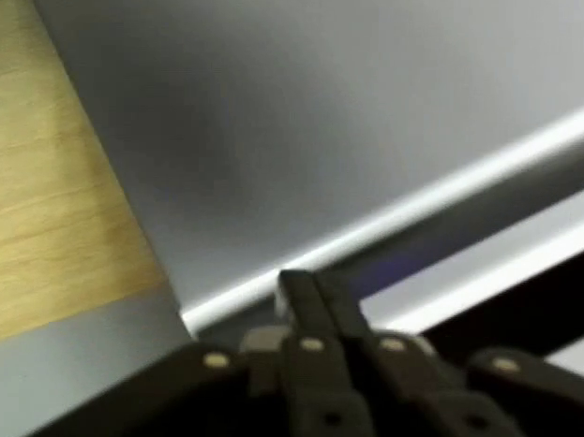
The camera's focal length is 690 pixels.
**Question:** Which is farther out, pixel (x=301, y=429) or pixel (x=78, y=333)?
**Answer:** pixel (x=78, y=333)

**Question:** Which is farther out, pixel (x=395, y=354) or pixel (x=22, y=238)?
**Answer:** pixel (x=22, y=238)

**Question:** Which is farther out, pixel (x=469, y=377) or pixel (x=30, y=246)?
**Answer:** pixel (x=30, y=246)

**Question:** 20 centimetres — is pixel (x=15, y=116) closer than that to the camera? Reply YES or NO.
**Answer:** NO.

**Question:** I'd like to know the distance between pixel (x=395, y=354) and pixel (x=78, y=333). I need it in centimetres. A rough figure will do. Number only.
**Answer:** 60

